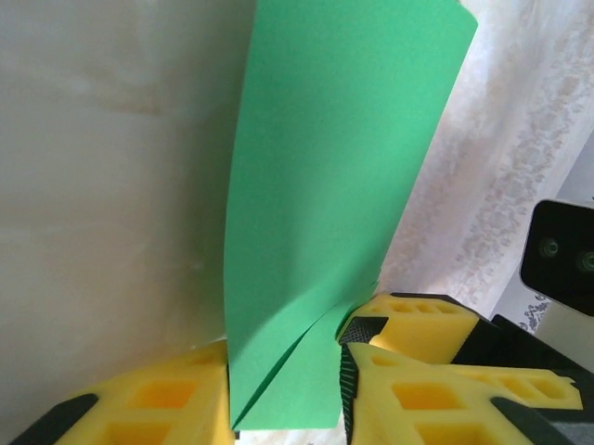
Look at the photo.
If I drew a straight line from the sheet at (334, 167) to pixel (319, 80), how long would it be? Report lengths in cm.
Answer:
2.3
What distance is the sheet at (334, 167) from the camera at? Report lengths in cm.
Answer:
9.1
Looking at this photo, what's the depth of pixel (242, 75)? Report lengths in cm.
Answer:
7.0
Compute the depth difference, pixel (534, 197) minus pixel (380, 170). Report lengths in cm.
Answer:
27.1
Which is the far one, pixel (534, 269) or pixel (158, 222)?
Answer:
pixel (534, 269)
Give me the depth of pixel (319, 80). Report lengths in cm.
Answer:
7.5
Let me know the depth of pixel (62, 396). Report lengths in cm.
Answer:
7.2
